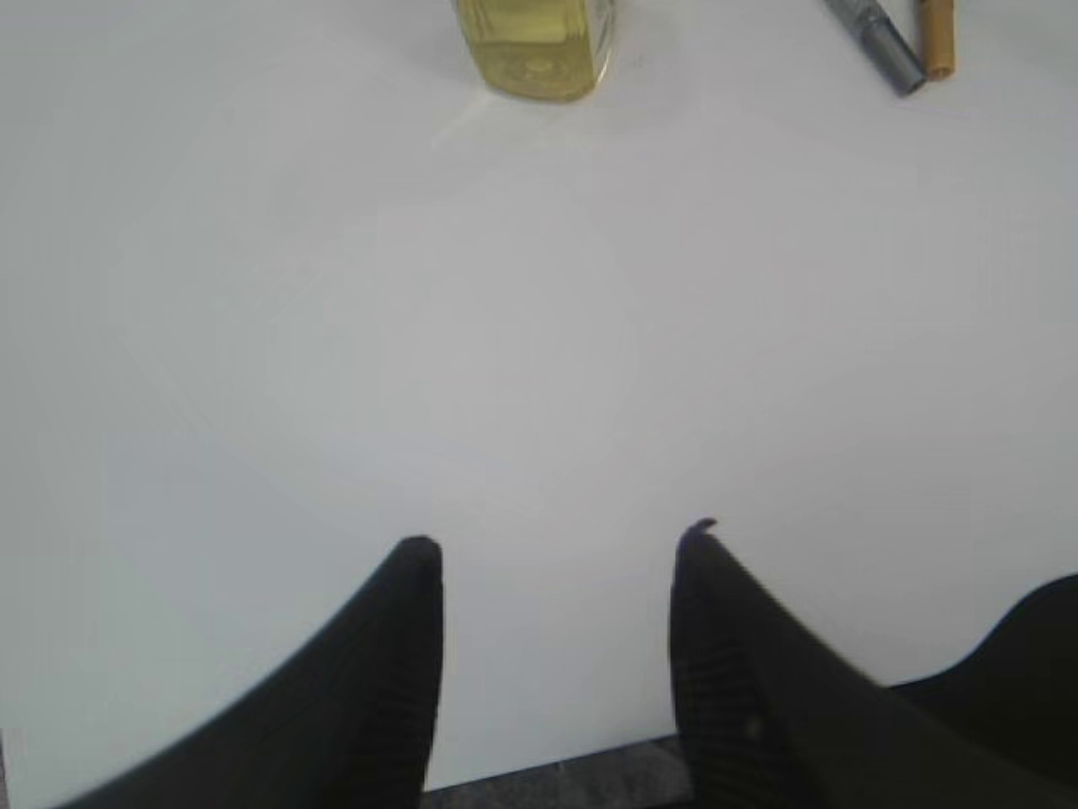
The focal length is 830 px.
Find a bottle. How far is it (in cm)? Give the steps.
Position in the image: (536, 41)
Endpoints: (470, 51), (612, 51)
Size in pixels = 612 - 470 = 142 px
True size ~ 6.6 cm
Distance = focal length * true size / size in pixels = 830 * 6.6 / 142 = 38.6 cm
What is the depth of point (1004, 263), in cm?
35.1
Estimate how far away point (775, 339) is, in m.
0.36
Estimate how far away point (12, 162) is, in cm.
41.9
